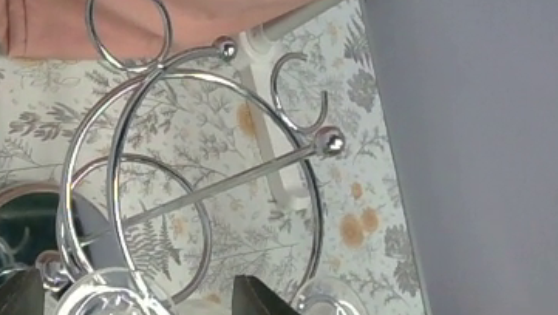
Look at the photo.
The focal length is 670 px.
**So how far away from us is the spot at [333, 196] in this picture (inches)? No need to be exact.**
31 inches

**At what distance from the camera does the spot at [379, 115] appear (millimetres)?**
904 millimetres

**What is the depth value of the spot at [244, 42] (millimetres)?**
714 millimetres

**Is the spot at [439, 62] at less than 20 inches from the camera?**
no

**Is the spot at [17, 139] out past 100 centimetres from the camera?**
no

